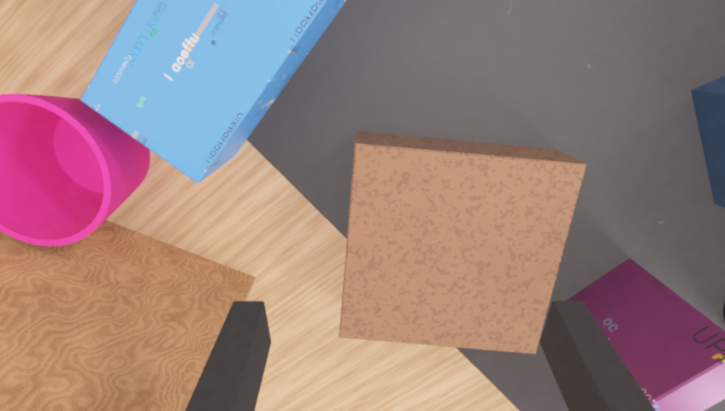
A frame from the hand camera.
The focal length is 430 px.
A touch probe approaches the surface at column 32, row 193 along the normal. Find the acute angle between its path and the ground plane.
Around 8°
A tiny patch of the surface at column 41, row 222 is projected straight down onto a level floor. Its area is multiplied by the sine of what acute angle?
Around 7°
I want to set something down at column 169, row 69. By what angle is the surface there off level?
Around 0°
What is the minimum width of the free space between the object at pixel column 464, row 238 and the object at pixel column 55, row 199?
Around 10.3 cm
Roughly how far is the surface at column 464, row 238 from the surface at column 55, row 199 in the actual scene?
Around 20.5 cm
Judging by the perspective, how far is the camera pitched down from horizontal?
Around 71°
